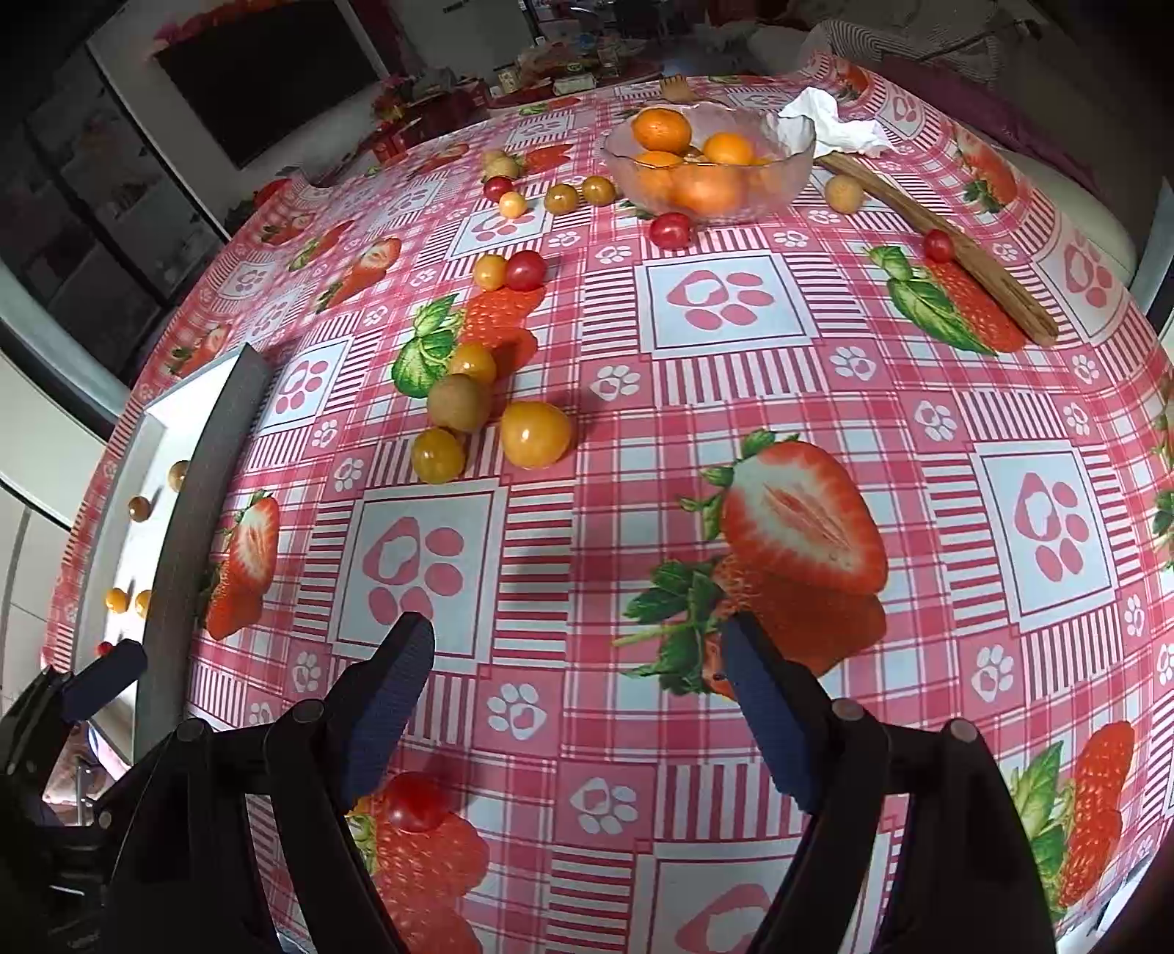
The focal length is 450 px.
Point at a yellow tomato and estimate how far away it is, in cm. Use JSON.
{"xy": [438, 455], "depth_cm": 16.4}
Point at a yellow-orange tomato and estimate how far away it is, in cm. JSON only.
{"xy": [536, 432], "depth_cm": 14.8}
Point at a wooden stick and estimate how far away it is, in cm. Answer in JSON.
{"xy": [874, 183], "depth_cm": 18.8}
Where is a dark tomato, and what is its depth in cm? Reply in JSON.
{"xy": [527, 266], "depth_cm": 20.4}
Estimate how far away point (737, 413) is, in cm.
15.3
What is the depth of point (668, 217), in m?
0.19
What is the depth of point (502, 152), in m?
0.31
